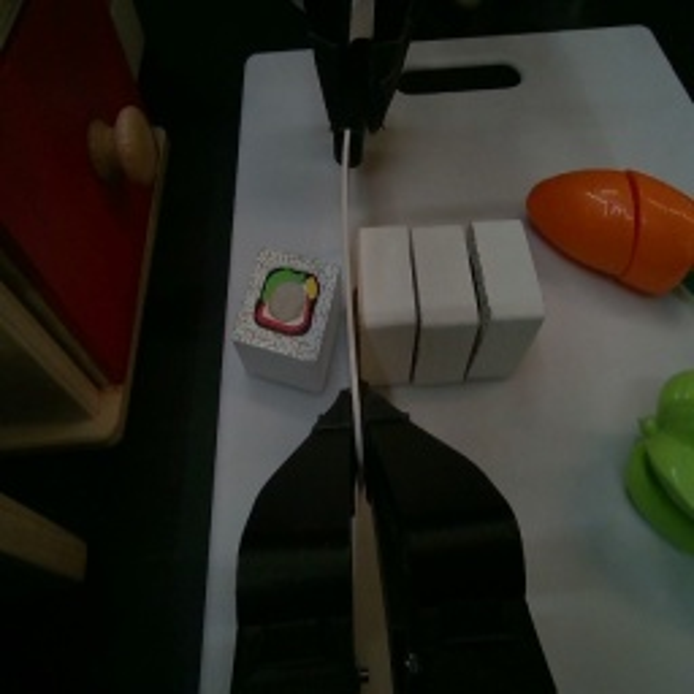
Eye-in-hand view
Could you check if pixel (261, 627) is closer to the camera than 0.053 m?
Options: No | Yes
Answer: No
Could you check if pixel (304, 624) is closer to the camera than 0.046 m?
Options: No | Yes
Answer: No
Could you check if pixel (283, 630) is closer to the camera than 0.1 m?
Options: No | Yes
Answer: Yes
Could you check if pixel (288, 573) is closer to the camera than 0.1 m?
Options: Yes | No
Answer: Yes
